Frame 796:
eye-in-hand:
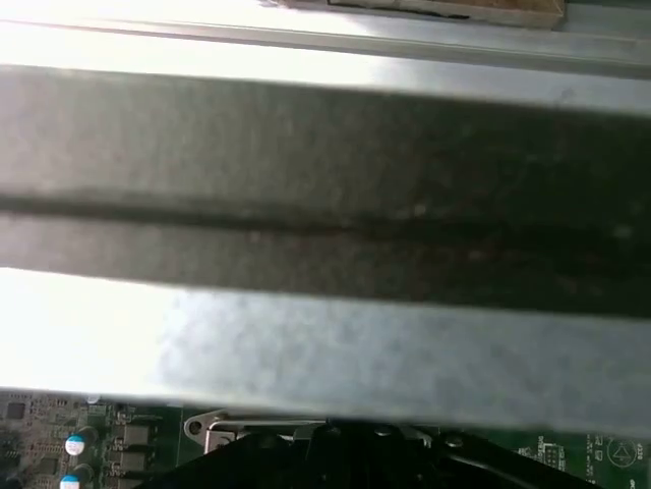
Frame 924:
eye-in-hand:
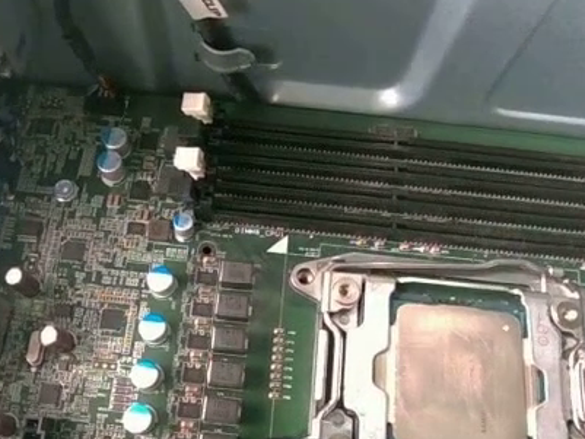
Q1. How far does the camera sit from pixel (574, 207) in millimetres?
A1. 200 mm

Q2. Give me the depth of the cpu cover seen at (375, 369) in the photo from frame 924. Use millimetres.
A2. 171 mm

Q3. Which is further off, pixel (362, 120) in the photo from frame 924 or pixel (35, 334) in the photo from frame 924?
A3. pixel (362, 120) in the photo from frame 924

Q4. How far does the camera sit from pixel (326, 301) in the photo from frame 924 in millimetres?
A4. 178 mm

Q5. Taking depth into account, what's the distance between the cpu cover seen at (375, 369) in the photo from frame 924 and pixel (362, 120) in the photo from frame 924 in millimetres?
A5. 88 mm

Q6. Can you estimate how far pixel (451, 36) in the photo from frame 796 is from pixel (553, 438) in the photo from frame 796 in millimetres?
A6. 196 mm

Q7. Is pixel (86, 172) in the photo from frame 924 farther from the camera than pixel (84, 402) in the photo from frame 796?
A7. yes

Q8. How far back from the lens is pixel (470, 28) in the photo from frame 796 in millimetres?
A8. 208 mm

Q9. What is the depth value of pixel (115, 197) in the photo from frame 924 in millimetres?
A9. 190 mm

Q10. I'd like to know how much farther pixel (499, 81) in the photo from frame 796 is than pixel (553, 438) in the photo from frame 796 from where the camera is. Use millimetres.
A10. 39 mm

